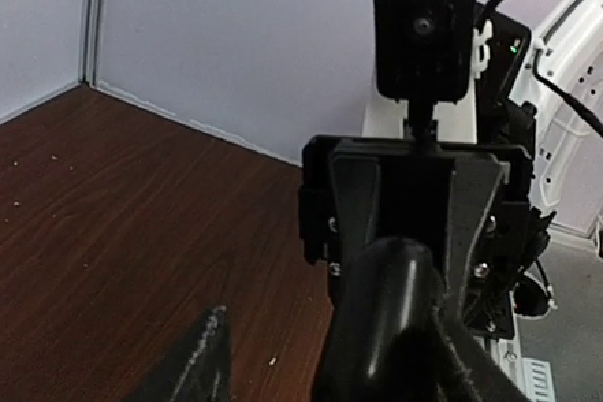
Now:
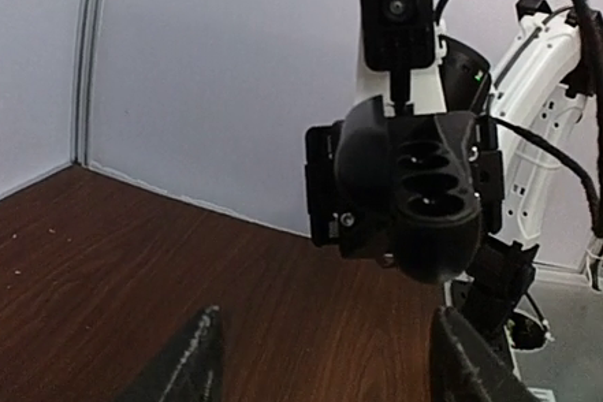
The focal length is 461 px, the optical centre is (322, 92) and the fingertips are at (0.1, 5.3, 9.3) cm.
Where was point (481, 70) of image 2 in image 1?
[519, 39]
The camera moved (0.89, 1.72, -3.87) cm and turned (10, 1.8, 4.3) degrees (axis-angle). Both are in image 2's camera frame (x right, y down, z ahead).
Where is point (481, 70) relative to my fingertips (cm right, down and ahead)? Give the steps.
Same point in image 1: (519, 39)
Lens distortion: too large to triangulate
Depth by eye: about 30.6 cm
Right of the camera: about 11.0 cm
Down from the camera: about -1.5 cm
Offset = (right, down, depth) - fingertips = (11.0, -1.5, 30.6) - (0.1, 5.3, 9.3) = (10.9, -6.8, 21.3) cm
Between the fingers? no
